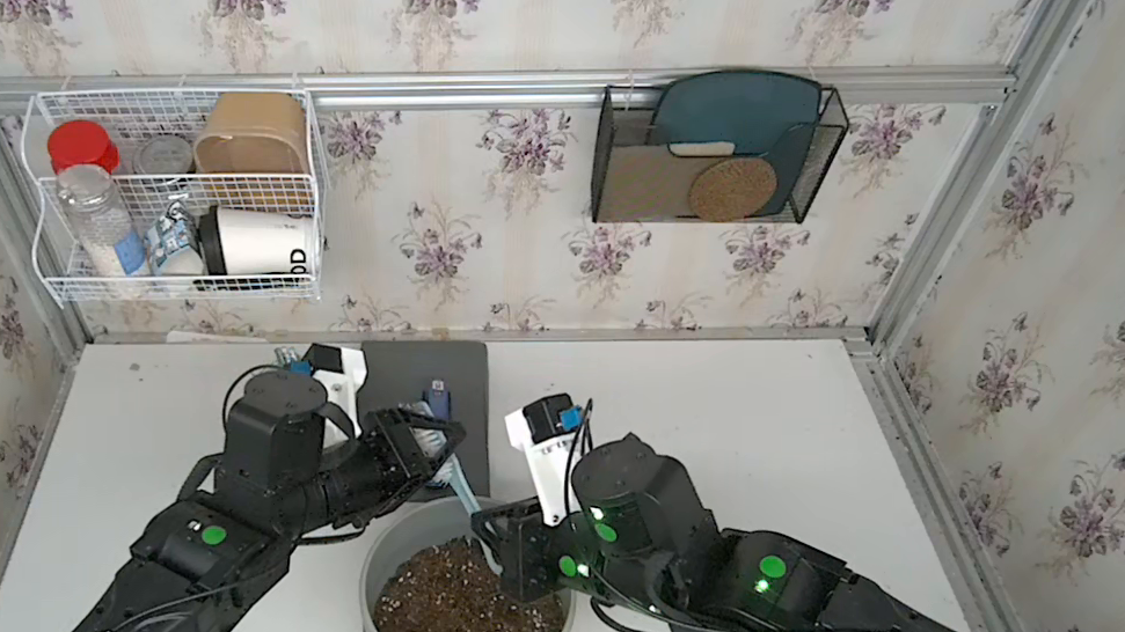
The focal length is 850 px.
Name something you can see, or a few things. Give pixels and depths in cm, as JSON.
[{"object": "white black cup", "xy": [234, 241], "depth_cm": 95.0}, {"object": "round cork coaster", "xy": [724, 189], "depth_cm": 98.7}, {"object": "clear plastic bottle", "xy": [96, 222], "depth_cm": 92.5}, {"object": "teal plate", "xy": [774, 126], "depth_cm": 95.3}]
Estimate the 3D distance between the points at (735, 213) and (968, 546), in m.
0.513
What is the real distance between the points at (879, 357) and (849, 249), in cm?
20.2
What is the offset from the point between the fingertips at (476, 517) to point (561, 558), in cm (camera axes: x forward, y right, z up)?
-10.6, 5.8, -1.6
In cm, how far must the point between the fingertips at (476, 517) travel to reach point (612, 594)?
16.5
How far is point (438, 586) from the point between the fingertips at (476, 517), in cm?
18.3
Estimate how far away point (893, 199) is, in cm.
109.7
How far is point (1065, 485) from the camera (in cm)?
93.8
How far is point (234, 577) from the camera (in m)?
0.532
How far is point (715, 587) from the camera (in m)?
0.522
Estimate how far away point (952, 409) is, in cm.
113.3
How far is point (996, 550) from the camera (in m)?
1.048
